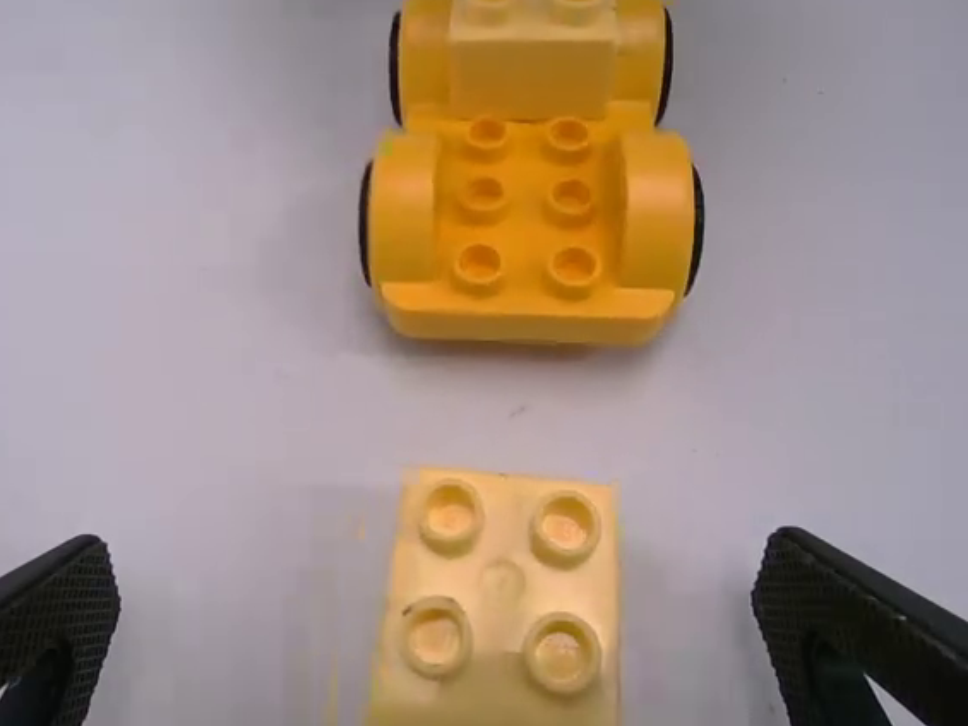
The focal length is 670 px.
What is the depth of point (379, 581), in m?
0.113
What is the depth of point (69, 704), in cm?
8.3
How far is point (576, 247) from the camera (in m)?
0.117
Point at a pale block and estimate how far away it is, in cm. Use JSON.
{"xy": [530, 53], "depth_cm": 12.7}
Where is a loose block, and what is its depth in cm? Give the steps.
Position in the image: (501, 603)
Opposite edges: (386, 599), (619, 599)
Apparent span = 619 − 386 = 233 px
Physical span ≈ 3.2 cm
Distance = focal length × physical span / apparent span = 670 × 3.2 / 233 = 9.2 cm
